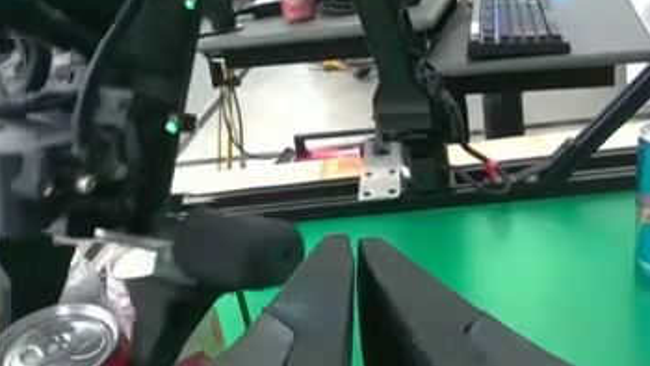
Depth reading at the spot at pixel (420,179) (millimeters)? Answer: around 716 mm
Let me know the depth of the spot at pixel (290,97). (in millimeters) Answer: around 3544 mm
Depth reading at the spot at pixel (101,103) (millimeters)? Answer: around 240 mm
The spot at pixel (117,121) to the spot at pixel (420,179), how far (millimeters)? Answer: around 515 mm
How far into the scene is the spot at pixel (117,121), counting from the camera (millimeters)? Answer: around 241 mm
